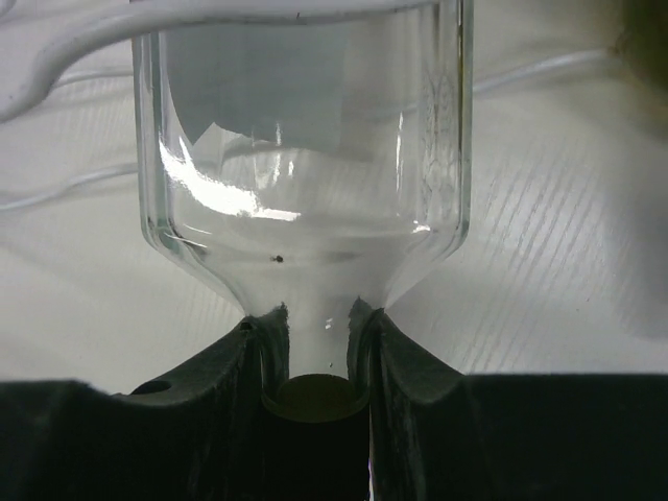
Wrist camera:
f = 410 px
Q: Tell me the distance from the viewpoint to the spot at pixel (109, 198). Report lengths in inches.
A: Around 7.5 in.
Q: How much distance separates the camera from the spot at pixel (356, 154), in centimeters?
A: Around 16.6 cm.
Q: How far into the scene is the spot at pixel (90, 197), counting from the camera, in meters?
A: Around 0.193 m.
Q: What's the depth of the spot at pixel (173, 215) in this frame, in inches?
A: Around 7.3 in.
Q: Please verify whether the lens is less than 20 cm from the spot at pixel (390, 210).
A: Yes.
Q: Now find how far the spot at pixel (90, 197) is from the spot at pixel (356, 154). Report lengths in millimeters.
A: Around 129 mm.
